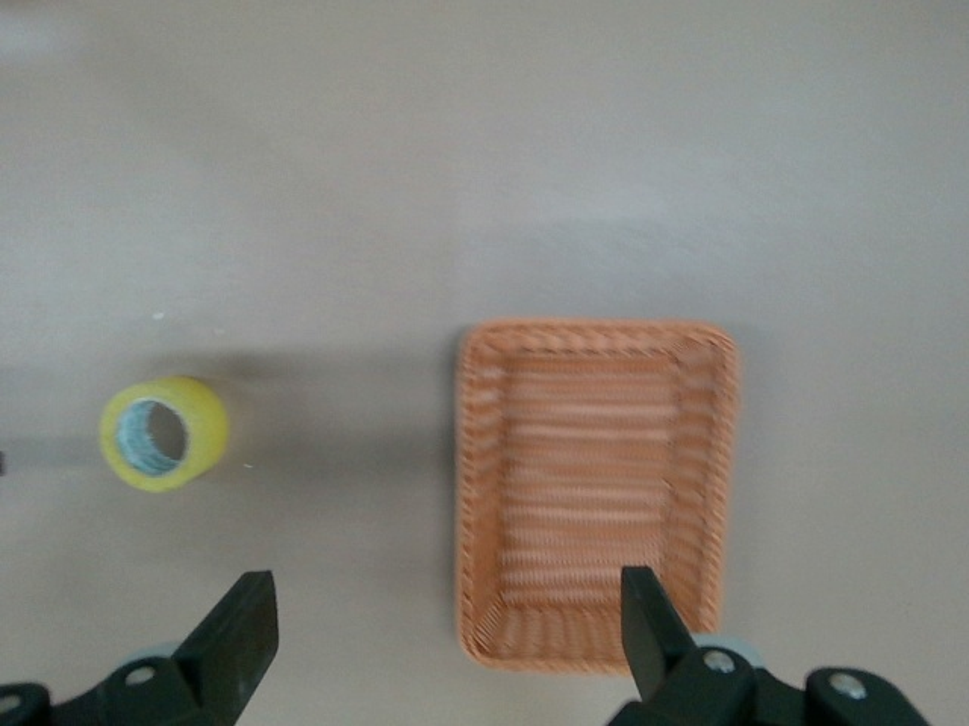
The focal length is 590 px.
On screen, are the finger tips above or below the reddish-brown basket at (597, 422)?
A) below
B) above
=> A) below
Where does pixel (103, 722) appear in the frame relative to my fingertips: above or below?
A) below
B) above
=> A) below
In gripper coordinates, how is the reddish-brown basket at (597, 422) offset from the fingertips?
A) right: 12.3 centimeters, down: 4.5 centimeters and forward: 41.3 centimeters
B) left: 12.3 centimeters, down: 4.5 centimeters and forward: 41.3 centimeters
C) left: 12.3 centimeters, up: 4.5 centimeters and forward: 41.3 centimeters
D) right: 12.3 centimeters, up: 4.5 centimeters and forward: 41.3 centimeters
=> A) right: 12.3 centimeters, down: 4.5 centimeters and forward: 41.3 centimeters
